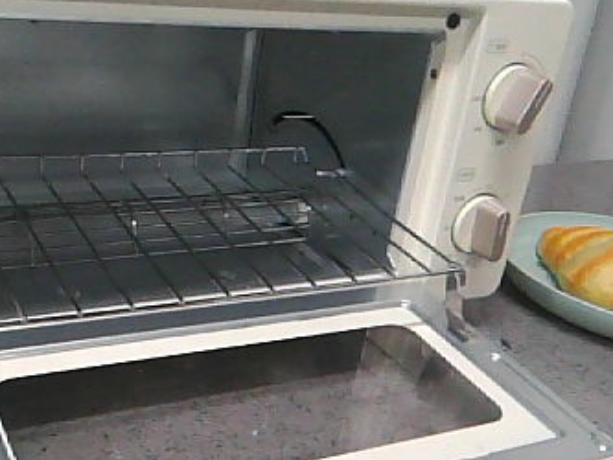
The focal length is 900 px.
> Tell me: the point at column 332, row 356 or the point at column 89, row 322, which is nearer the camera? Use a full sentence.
Of the point at column 332, row 356 and the point at column 89, row 322, the camera is closer to the point at column 89, row 322.
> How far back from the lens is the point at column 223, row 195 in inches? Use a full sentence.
The distance between the camera and the point at column 223, row 195 comes out to 24.6 in.
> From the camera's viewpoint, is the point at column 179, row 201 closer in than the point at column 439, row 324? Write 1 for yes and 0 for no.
0
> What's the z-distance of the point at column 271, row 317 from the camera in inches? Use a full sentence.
The point at column 271, row 317 lies at roughly 18.4 in from the camera.
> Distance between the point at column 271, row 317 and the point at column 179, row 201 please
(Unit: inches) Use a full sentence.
The distance of the point at column 271, row 317 from the point at column 179, row 201 is about 6.9 in.
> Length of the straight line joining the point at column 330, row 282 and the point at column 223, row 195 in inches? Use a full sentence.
Taking depth into account, the point at column 330, row 282 and the point at column 223, row 195 are 6.1 in apart.
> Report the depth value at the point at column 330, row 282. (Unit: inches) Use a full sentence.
Looking through the camera, the point at column 330, row 282 is about 19.6 in away.
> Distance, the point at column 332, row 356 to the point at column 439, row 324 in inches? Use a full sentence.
As the crow flies, the point at column 332, row 356 to the point at column 439, row 324 is 2.5 in.
